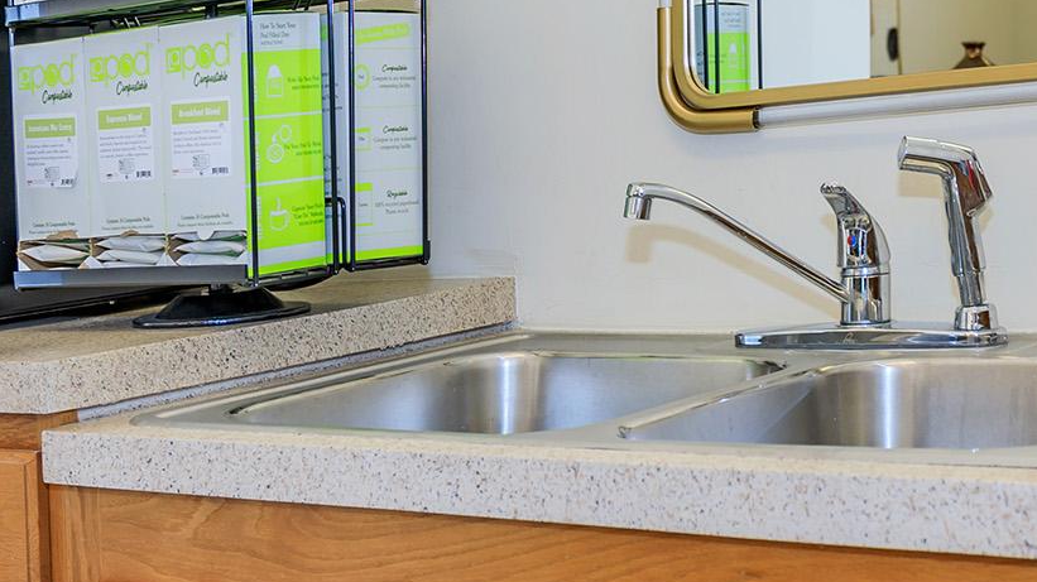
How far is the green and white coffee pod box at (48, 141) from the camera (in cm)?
176.1
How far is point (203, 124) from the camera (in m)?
1.635
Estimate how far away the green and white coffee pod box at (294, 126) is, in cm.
164.1
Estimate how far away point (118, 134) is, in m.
1.692
